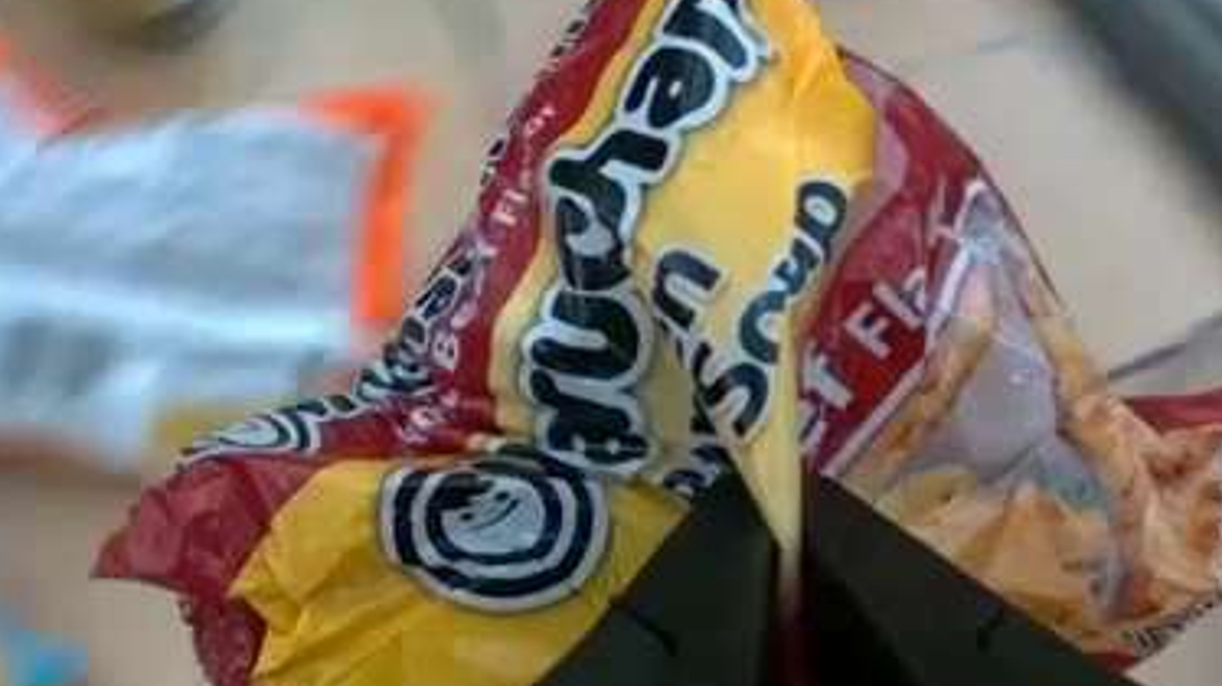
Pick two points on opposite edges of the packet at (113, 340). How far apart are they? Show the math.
Real span ≈ 8.6 cm
Opposite edges: (99, 466), (140, 122)
Span in pixels = √((140 − 99)² + (466 − 122)²) = 346 px
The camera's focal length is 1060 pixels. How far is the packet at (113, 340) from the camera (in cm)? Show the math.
Distance from the camera = focal length × real span / span in pixels = 1060 × 8.6 / 346 = 26.3 cm
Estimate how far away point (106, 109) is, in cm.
33.3
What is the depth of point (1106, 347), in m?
0.32
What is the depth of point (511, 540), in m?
0.10
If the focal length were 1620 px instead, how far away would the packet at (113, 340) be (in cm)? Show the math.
Distance from the camera = focal length × real span / span in pixels = 1620 × 8.6 / 346 = 40.3 cm
